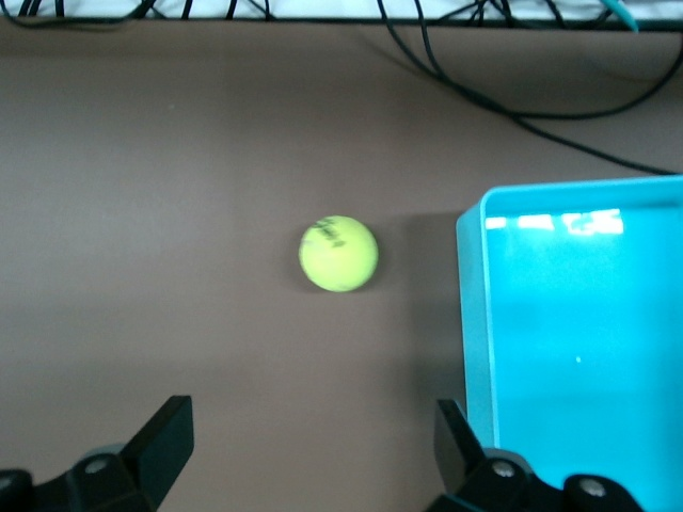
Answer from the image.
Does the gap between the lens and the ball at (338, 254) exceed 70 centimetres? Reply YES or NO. NO
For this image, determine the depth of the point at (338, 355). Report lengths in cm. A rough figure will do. Close to 40 centimetres.
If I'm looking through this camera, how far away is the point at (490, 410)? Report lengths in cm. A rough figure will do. That's 31 centimetres.
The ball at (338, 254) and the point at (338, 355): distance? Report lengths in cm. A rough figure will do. About 11 centimetres, straight-line.
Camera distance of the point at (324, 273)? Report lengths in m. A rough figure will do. Depth: 0.35 metres.
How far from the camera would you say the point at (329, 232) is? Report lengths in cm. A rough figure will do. 35 centimetres, roughly.
